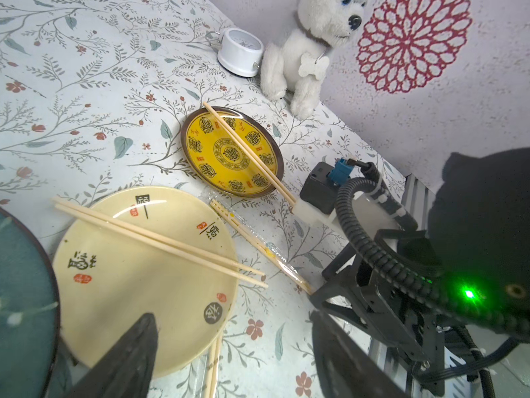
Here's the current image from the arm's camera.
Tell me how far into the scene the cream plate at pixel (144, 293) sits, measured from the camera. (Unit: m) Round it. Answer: 0.19 meters
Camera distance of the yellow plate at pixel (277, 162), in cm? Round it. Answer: 33 centimeters
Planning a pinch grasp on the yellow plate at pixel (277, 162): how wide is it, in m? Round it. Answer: 0.15 meters
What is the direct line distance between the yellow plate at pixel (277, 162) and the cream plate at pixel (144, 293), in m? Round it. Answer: 0.23 meters
